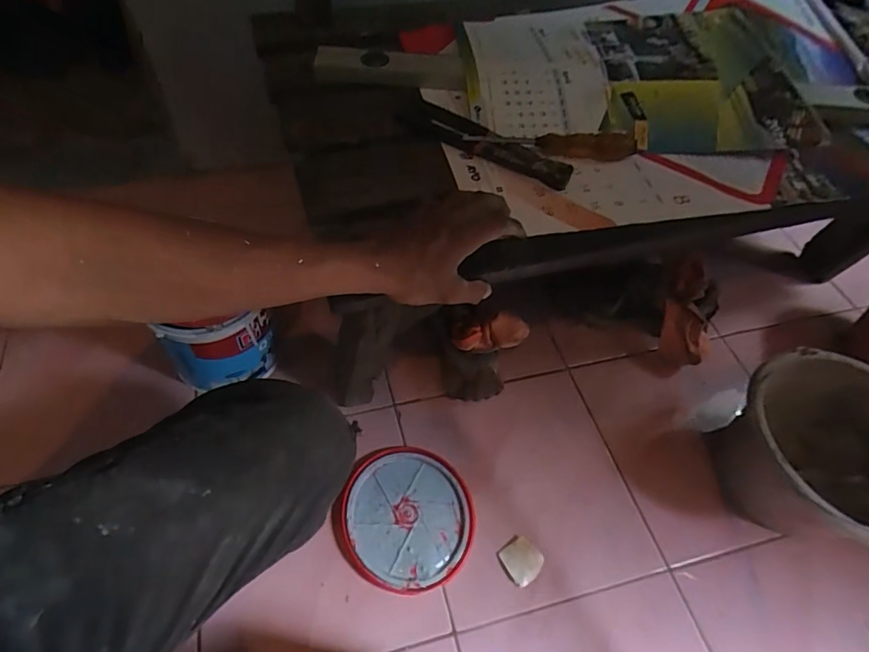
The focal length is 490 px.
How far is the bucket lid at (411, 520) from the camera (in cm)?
66.6
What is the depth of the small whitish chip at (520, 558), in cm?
64.2
